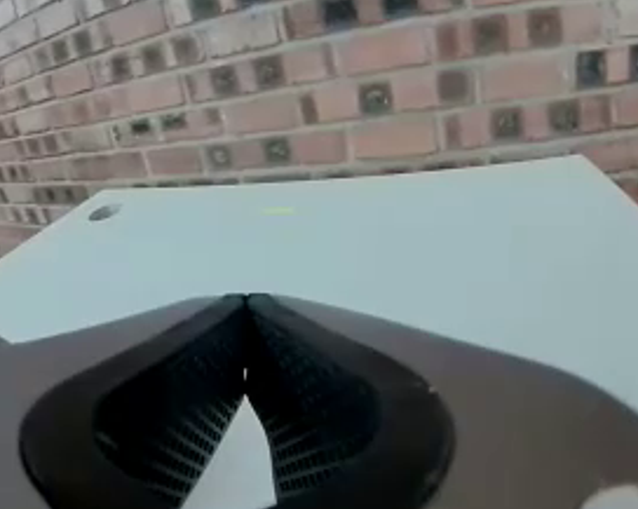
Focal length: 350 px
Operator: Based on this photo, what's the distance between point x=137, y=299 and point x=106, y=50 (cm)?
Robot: 42.4 centimetres.
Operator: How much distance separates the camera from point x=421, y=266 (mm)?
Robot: 335 millimetres.
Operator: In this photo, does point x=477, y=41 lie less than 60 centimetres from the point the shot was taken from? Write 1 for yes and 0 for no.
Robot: 1
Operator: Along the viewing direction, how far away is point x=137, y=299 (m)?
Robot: 0.346 metres.
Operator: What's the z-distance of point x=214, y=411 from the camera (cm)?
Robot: 10.8 centimetres.
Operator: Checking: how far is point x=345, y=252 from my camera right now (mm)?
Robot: 370 millimetres.
